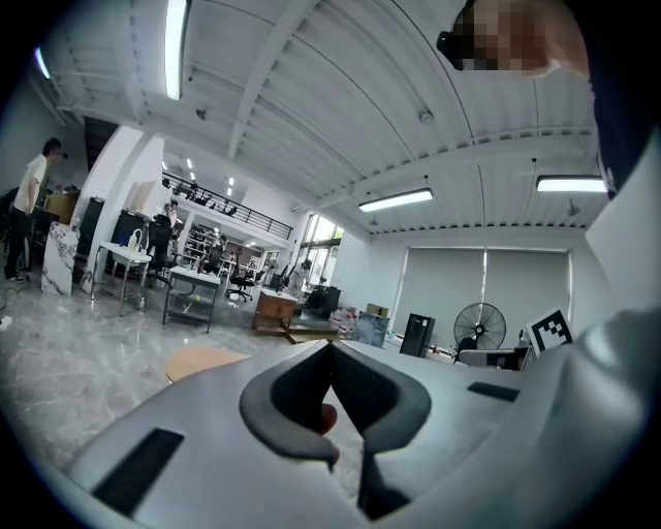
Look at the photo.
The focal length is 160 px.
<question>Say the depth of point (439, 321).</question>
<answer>2.733 meters.</answer>
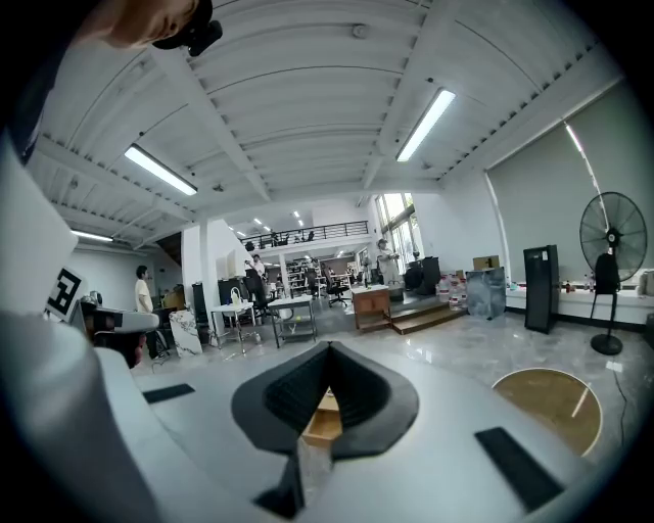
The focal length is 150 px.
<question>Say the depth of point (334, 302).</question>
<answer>4.101 meters.</answer>
